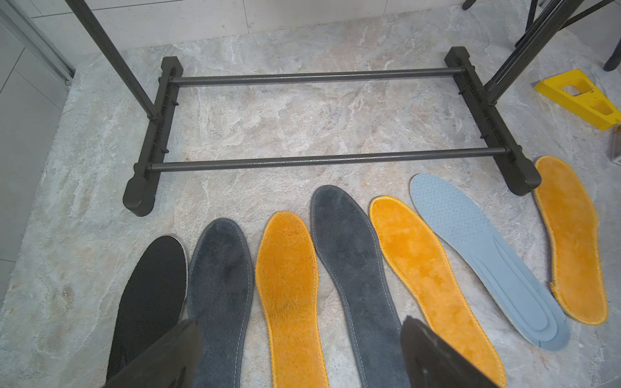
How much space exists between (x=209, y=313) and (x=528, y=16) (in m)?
0.882

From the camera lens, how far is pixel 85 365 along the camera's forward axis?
0.771ft

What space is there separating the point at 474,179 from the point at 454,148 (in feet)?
0.187

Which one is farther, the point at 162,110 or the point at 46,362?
the point at 162,110

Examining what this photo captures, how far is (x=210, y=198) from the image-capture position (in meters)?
0.318

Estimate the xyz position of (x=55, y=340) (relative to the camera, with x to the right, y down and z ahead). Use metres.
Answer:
(-0.280, 0.145, 0.244)

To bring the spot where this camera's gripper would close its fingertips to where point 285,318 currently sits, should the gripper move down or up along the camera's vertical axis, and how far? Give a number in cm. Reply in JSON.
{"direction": "down", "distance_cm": 7.5}

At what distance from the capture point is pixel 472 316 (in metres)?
0.256

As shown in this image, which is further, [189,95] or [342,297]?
[189,95]

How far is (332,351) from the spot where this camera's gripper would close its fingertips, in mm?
187

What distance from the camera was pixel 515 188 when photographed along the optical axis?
324 mm

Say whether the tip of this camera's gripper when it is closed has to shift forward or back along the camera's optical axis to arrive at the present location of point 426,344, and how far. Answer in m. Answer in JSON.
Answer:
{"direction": "back", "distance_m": 0.019}

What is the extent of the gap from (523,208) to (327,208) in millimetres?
289

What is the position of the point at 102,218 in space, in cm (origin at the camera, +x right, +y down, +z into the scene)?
(-28.0, 2.0, 30.3)

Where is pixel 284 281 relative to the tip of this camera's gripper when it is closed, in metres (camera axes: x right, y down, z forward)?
(-0.021, 0.041, 0.174)

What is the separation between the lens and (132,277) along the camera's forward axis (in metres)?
0.266

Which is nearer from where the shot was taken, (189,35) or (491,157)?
(491,157)

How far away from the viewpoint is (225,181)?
0.329 m

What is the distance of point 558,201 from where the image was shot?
31.8 centimetres

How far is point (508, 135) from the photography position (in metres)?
0.341

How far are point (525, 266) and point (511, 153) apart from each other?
0.159m

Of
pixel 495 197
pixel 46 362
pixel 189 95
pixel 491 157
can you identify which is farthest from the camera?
pixel 189 95

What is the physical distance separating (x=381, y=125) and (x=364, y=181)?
0.115m

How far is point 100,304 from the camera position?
260 millimetres

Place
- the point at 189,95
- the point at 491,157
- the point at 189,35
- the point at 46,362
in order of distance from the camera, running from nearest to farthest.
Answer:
the point at 46,362 < the point at 491,157 < the point at 189,95 < the point at 189,35

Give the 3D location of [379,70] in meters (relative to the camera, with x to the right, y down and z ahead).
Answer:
(0.156, -0.251, 0.437)

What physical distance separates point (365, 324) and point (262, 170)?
24.1 centimetres
